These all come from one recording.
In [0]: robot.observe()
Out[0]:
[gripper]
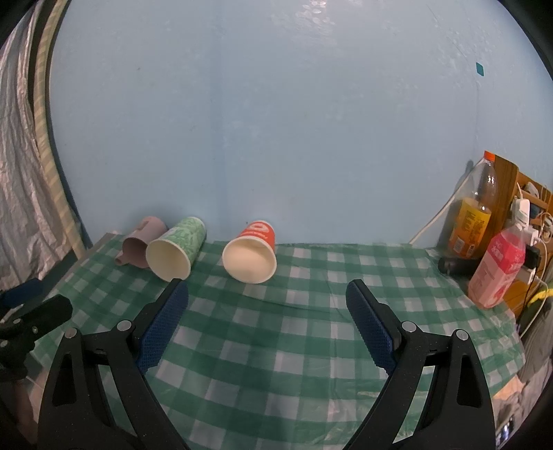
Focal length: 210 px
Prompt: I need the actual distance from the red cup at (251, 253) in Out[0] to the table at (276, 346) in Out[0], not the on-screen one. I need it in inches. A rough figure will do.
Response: 6 inches

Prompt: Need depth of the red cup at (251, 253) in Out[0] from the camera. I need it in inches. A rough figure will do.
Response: 13 inches

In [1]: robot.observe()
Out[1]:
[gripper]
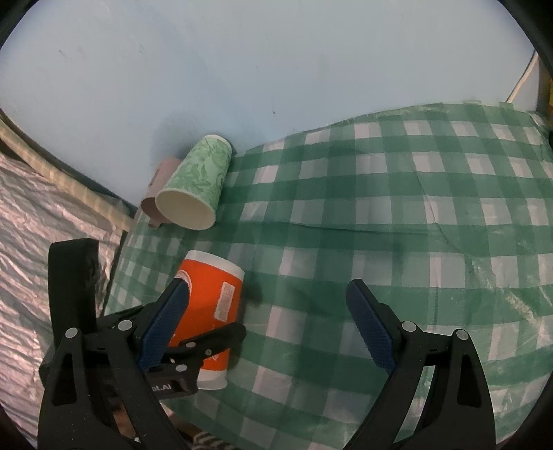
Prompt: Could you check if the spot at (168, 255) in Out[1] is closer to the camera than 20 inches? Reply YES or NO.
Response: YES

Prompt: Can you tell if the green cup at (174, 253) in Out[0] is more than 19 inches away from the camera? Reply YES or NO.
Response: NO

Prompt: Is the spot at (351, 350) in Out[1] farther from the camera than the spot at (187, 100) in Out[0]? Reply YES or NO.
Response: NO

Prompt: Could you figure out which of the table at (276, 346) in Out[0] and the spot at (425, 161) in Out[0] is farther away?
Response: The spot at (425, 161) in Out[0]

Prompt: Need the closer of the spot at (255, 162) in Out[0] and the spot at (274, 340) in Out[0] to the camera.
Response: The spot at (274, 340) in Out[0]

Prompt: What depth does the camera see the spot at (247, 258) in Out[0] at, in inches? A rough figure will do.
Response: 14 inches

